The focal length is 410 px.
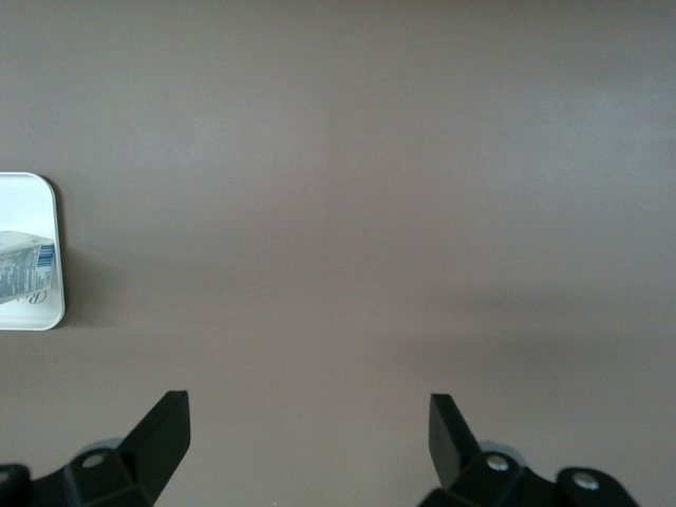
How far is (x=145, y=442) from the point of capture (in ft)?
0.383

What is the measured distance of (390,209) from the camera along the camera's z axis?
0.552 metres

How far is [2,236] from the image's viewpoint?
53.6 centimetres

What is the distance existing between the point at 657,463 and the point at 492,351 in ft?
0.991

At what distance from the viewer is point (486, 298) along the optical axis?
22.29 inches

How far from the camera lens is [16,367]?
1.962 ft

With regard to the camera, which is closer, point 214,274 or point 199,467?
point 214,274

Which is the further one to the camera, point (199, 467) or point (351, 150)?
point (199, 467)

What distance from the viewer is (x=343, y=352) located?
1.913 ft

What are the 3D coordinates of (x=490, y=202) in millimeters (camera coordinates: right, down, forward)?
(201, -71, 547)

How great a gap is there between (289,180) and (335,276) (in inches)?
5.69

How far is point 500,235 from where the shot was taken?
55.3 centimetres

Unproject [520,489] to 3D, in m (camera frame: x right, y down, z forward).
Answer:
(0.043, 0.056, 0.097)

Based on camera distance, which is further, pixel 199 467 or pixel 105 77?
pixel 199 467

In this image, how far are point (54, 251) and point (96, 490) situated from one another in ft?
1.907

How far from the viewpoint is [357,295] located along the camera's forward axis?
0.570m

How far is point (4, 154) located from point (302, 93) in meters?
0.416

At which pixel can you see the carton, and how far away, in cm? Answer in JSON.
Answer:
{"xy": [26, 264], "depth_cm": 52.5}
